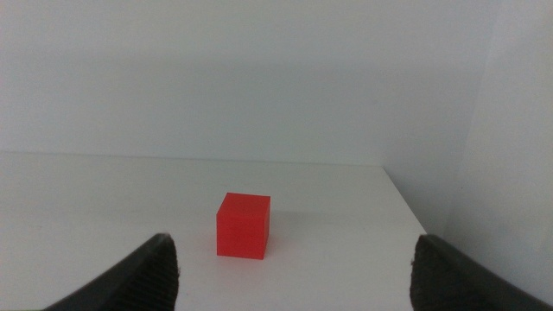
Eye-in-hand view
Horizontally, the red cube is offset from the gripper to the left.
The forward distance from the fingertips along the gripper's pointing direction to the red cube is 10.0 inches.
